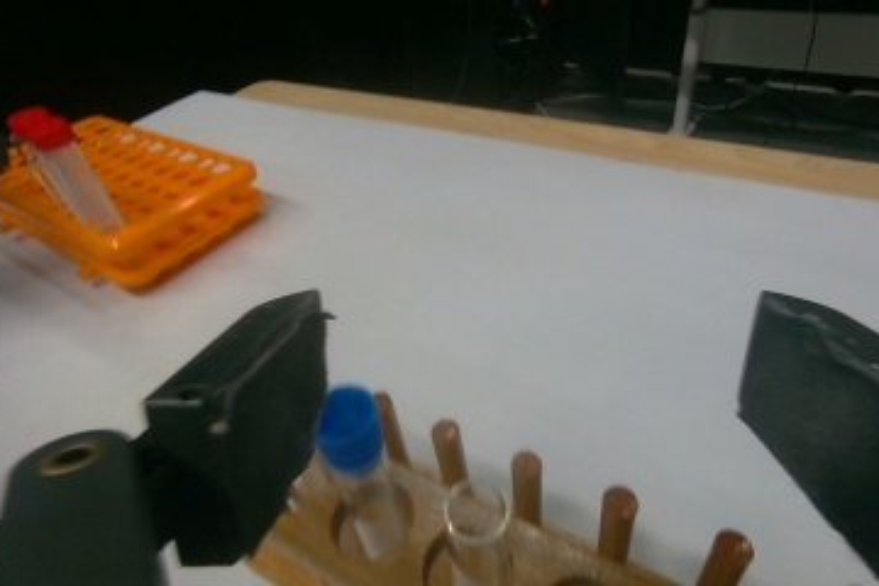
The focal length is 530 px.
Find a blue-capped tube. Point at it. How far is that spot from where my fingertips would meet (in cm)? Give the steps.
Where the fingertips would meet: at (521, 323), depth ≈ 11.2 cm
Blue-capped tube: at (352, 445), depth ≈ 11.9 cm
Ahead = object depth - fingertip depth = 11.9 - 11.2 = 0.7 cm
Right of the fingertips ≈ -3.7 cm
Down from the fingertips ≈ 2.8 cm
Total distance = √(ahead² + right² + down²) = √(0.7² + (-3.7)² + 2.8²) = 4.7 cm
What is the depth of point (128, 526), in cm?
4.9
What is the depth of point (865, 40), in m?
1.36
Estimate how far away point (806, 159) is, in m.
0.45
